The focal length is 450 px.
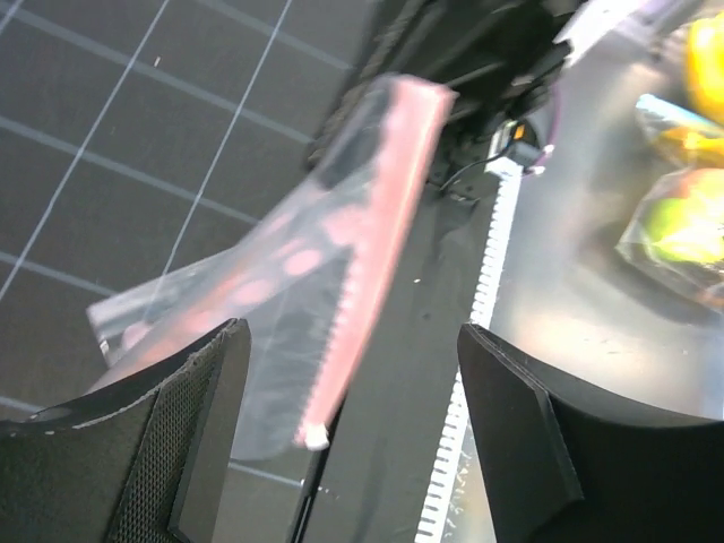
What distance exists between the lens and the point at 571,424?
0.071 m

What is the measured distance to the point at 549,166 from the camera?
1.797ft

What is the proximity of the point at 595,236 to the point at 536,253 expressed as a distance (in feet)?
0.305

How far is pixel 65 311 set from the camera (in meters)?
0.369

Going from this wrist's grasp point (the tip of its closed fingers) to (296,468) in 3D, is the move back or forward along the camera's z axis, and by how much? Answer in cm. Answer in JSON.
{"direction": "forward", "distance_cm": 24.6}

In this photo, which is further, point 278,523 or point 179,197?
point 179,197

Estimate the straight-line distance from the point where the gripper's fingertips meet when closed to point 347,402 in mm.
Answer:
288

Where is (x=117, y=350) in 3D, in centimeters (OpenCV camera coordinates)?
(-20.9, 6.5, 37.4)

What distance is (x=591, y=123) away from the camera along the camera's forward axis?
58.3 cm

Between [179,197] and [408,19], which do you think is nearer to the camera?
[408,19]

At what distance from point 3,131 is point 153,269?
174 millimetres

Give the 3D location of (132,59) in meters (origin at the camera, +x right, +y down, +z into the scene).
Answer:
(-0.225, -0.209, 0.429)

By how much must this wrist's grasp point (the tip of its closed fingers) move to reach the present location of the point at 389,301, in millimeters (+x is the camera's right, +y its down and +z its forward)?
(30, 10, 302)

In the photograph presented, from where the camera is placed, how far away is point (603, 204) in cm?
55.9

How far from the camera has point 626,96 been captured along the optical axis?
2.006ft

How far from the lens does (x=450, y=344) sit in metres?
0.460

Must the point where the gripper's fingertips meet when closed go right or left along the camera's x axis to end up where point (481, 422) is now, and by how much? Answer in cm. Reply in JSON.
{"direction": "right", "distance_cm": 3.5}

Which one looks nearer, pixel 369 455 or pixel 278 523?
pixel 278 523

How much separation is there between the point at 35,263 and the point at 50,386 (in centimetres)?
10.4

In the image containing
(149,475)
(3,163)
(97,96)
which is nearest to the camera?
(149,475)

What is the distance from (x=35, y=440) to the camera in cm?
5.0

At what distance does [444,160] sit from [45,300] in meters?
0.405

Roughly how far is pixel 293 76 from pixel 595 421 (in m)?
0.485

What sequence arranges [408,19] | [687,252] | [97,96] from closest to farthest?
[408,19], [97,96], [687,252]

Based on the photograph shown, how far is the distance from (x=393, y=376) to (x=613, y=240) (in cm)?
33.8

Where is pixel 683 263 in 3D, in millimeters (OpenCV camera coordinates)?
(359, -12, 492)

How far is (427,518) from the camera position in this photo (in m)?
0.416
